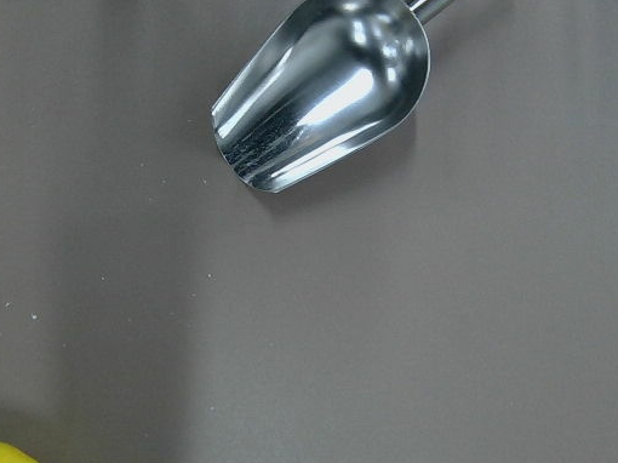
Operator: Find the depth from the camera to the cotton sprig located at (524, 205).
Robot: Cotton sprig not found
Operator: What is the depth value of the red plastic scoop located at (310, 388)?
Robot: Not in the image
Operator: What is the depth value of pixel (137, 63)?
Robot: 37.8 centimetres
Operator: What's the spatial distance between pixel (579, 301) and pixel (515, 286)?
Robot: 4.5 centimetres
